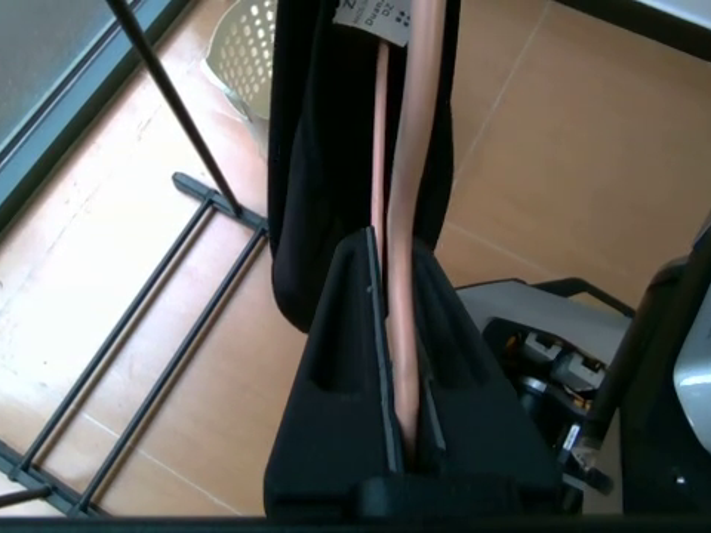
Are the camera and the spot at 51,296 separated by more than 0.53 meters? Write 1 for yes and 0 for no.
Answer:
1
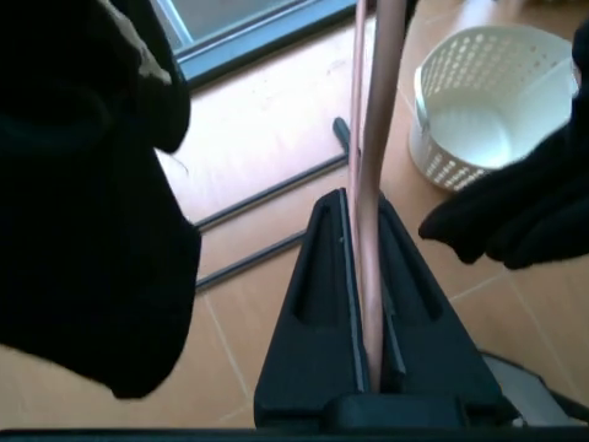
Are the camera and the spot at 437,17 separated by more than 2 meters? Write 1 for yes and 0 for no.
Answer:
0
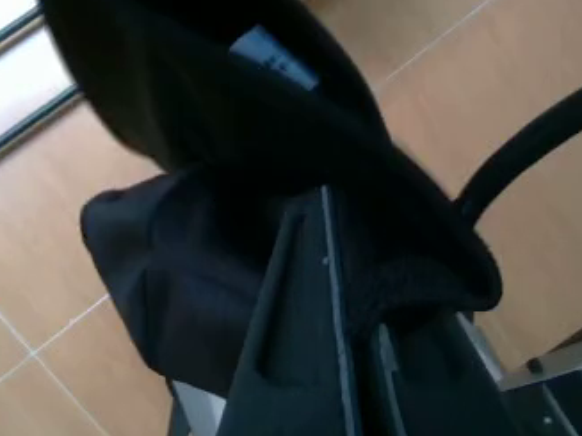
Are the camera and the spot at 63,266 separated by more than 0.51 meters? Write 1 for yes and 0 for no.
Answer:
1
